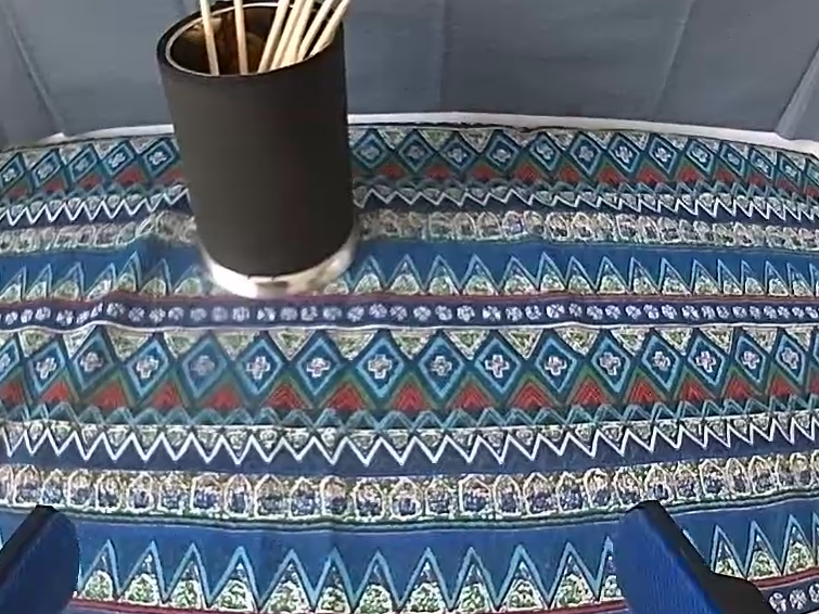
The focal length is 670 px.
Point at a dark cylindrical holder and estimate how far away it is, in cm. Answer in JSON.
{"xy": [264, 142], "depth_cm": 35.9}
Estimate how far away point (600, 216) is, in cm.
47.8
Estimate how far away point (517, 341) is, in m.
0.41
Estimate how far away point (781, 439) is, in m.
0.35
